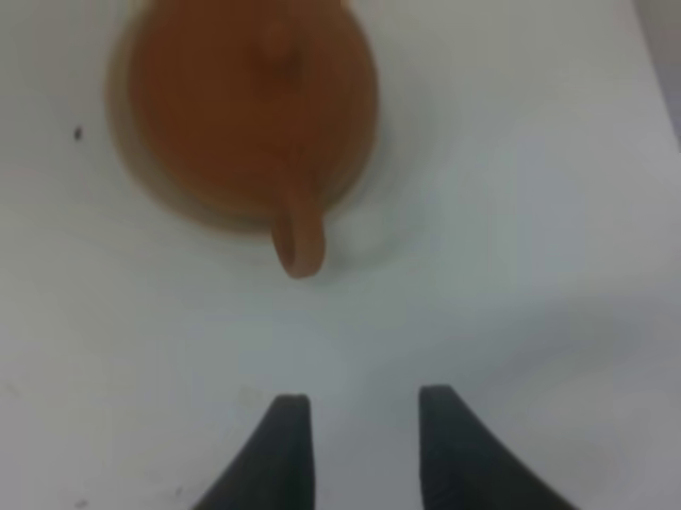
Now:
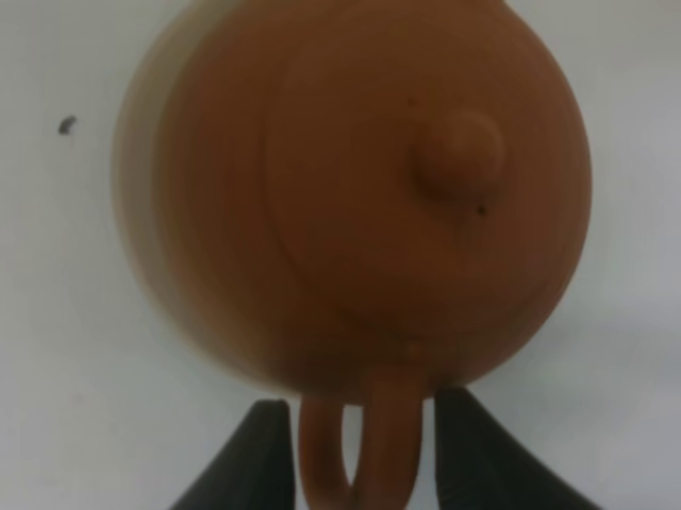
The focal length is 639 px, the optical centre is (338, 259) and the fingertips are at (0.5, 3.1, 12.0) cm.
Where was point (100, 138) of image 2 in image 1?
[99, 133]
